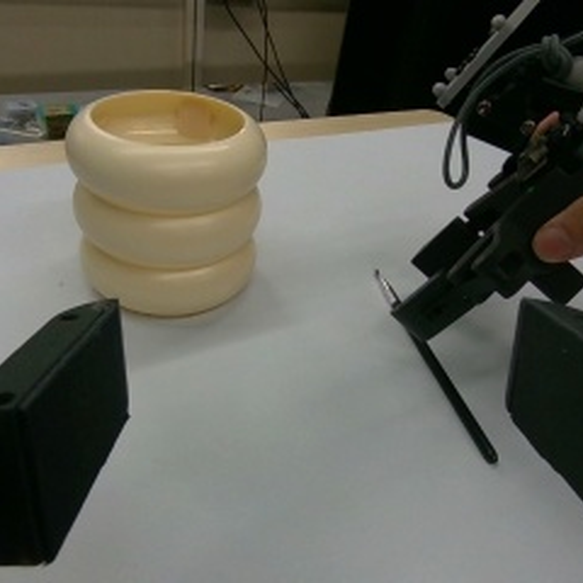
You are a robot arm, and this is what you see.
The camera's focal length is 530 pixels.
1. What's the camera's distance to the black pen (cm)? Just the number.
25.0
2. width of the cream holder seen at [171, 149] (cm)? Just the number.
9.5
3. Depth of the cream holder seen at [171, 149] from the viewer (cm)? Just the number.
24.3
